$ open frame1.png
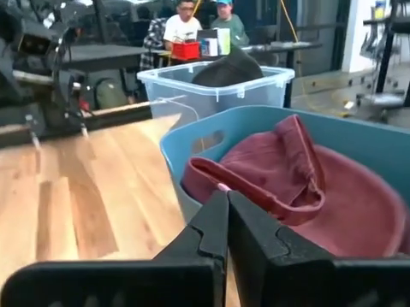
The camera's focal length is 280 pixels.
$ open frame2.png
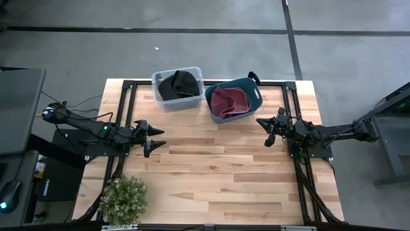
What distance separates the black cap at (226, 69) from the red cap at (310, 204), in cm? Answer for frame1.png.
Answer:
30.4 cm.
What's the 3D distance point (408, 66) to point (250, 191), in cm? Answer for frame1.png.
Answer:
383.1 cm.
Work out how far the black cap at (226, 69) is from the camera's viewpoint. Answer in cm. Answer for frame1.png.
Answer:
50.5 cm.
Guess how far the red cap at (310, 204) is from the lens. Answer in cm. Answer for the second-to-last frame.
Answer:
29.6 cm.
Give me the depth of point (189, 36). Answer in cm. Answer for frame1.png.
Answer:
241.7 cm.
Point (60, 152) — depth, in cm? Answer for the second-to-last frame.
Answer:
57.8 cm.
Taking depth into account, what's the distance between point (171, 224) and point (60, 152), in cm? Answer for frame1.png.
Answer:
36.1 cm.
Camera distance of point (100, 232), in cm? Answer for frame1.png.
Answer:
34.0 cm.
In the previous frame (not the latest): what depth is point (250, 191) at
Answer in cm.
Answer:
26.9 cm.
